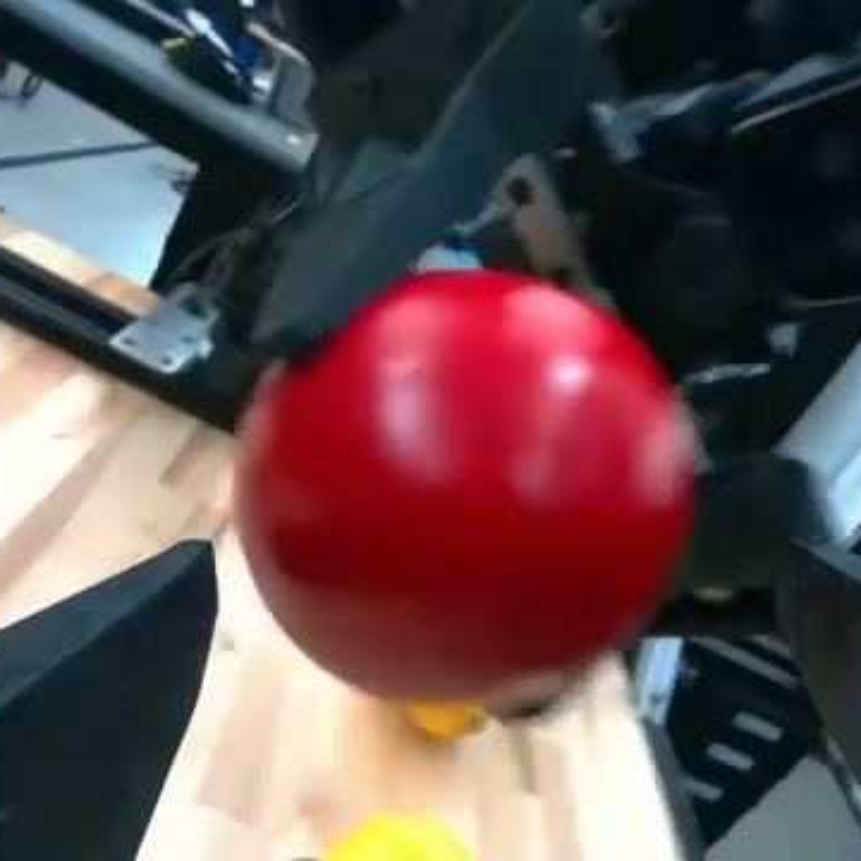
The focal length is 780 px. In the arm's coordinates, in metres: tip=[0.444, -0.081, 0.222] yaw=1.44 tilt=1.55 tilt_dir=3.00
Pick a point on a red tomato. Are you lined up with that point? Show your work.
Red tomato: pixel (465, 474)
Going straight down, the gripper lands at: (504, 573)
Offset right in the picture ≈ -0.015 m
Offset up in the picture ≈ -0.010 m (as if seen from straight overhead; perspective puts the point's pixel above the landing spot)
Picture right, in the arm's axes = (cos(yaw), sin(yaw)) = (cos(1.44), sin(1.44)) = (0.130, 0.991)
Picture up, in the arm's axes = (-sin(yaw), cos(yaw)) = (-0.991, 0.130)
Move = offset right × picture right + offset up × picture up = -0.015 × (0.130, 0.991) + (-0.010) × (-0.991, 0.130) = (0.008, -0.016) m
Target = tip + move = (0.444, -0.081) + (0.008, -0.016) = (0.452, -0.097) m
Length of the move = √(0.008² + (-0.016)²) = 0.018 m
Lined up (within 0.02 m)? 0.018 < 0.02, so yes
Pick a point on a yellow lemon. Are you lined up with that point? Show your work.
Yellow lemon: pixel (438, 728)
Going straight down, the gripper lands at: (504, 573)
Offset right in the picture ≈ 0.109 m (as if seen from straight overhead; perspective puts the point's pixel left of the landing spot)
Offset up in the picture ≈ 0.223 m (as if seen from straight overhead; perspective puts the point's pixel below the landing spot)
Picture right, in the arm's axes = (cos(yaw), sin(yaw)) = (cos(1.44), sin(1.44)) = (0.130, 0.991)
Picture up, in the arm's axes = (-sin(yaw), cos(yaw)) = (-0.991, 0.130)
Move = offset right × picture right + offset up × picture up = 0.109 × (0.130, 0.991) + 0.223 × (-0.991, 0.130) = (-0.207, 0.137) m
Target = tip + move = (0.444, -0.081) + (-0.207, 0.137) = (0.237, 0.056) m
Length of the move = √((-0.207)² + 0.137²) = 0.248 m
Lined up (within 0.02 m)? 0.248 ≥ 0.02, so no
